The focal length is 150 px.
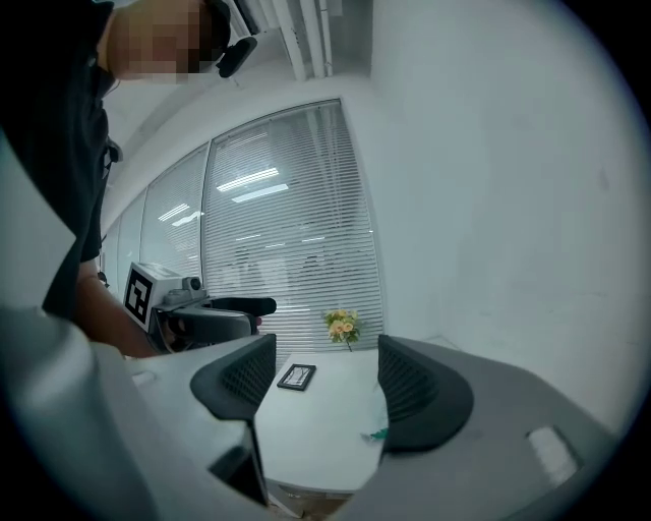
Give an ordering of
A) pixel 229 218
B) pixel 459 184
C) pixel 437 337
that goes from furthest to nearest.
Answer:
pixel 229 218
pixel 437 337
pixel 459 184

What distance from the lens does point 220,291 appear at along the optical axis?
86.9cm

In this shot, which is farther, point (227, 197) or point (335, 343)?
point (227, 197)

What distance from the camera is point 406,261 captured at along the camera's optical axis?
0.729 meters

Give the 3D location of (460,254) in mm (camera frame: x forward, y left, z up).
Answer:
(554, -597, 20)

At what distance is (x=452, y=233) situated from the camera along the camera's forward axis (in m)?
0.598

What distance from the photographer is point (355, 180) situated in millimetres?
800

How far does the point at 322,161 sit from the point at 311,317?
0.903 metres

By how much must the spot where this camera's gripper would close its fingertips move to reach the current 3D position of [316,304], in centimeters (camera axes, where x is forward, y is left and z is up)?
(68.7, 3.9, -18.8)

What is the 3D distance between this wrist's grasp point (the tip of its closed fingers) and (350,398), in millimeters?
522

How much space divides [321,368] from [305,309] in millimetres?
307

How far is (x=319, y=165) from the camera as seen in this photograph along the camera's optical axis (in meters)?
0.828

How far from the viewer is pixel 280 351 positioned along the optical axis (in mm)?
802

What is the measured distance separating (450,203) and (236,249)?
3.875 feet

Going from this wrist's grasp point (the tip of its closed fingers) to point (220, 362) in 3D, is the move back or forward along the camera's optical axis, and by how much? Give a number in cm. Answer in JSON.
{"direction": "back", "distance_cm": 5.8}

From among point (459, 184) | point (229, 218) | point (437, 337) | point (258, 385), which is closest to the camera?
point (258, 385)

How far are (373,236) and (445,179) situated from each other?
1.500 feet

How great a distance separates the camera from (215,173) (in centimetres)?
92.2

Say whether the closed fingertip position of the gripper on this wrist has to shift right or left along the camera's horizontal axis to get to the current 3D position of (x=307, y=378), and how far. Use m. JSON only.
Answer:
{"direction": "left", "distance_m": 0.066}

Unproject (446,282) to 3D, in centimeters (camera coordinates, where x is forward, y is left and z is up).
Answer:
(65.7, -60.8, -11.6)

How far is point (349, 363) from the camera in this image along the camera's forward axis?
62.8 centimetres

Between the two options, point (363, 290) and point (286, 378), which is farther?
point (363, 290)

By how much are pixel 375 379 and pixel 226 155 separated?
1.634 m

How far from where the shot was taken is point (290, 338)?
0.801 metres

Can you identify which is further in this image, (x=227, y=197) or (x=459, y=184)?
(x=227, y=197)

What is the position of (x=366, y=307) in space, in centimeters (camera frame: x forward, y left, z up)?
(76.0, -21.3, -25.0)

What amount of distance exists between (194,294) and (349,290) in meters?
0.686
